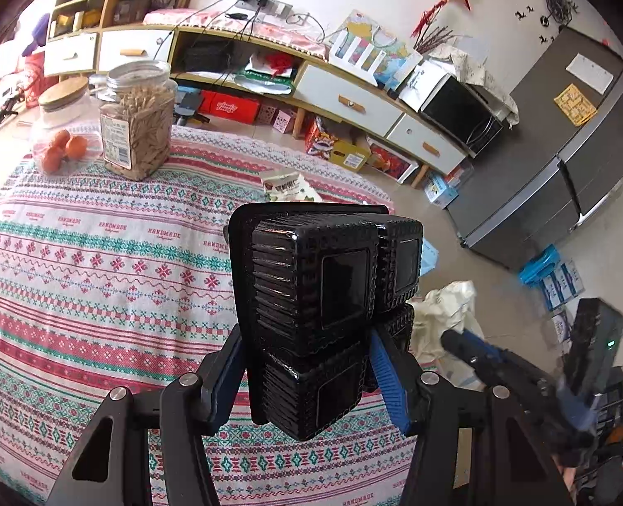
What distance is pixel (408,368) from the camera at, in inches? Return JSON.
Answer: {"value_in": 3.1}
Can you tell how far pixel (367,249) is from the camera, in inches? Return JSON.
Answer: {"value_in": 3.8}
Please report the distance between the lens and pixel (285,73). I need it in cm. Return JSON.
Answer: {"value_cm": 94.7}
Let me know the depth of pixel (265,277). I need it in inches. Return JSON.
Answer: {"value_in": 3.3}
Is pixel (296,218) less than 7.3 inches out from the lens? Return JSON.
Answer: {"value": true}
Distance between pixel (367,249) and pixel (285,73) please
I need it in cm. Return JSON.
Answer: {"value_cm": 119.0}
